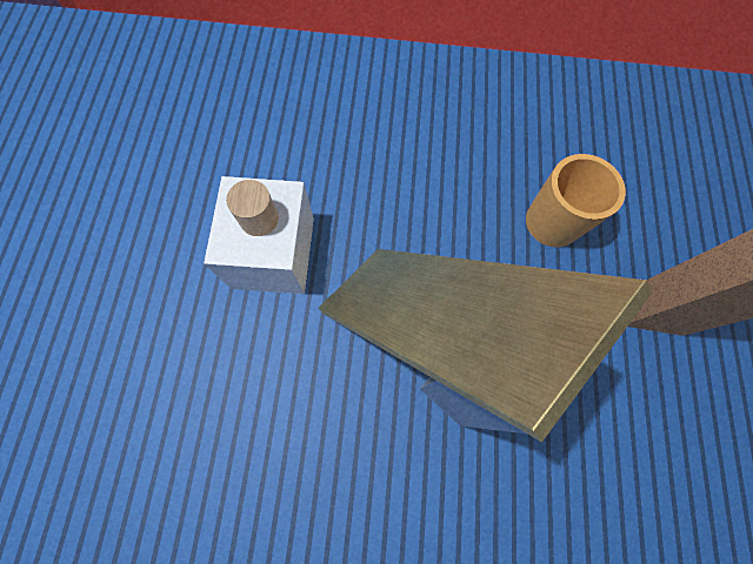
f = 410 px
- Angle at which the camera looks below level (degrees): 72
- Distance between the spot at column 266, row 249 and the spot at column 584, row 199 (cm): 27.9
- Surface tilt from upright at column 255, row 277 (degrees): 0
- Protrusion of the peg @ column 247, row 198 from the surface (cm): 3.1
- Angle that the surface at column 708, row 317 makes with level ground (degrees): 90
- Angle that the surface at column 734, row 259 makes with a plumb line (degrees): 0
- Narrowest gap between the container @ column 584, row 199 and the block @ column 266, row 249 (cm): 19.5
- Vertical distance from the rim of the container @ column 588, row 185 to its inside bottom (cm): 6.3
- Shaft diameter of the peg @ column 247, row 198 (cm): 2.9
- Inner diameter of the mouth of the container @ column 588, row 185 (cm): 4.9
